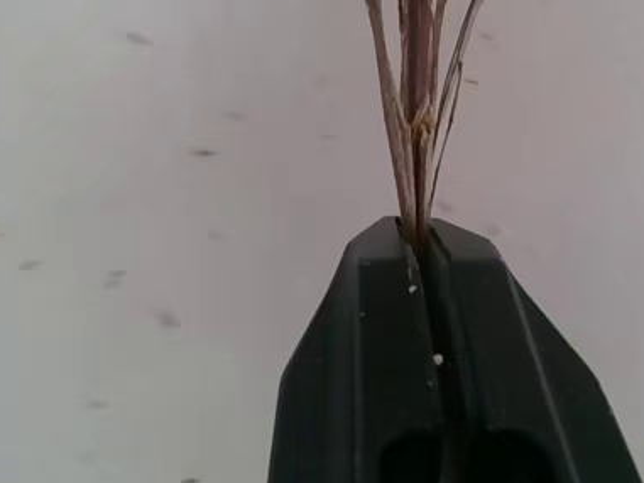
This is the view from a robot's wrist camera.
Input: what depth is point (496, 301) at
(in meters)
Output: Roughly 0.075 meters.
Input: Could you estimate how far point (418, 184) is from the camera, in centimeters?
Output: I'd say 9.1 centimeters.
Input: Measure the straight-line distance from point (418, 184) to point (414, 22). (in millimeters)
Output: Around 22 millimeters.
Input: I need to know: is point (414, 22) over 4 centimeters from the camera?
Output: yes
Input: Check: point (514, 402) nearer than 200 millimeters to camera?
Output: yes
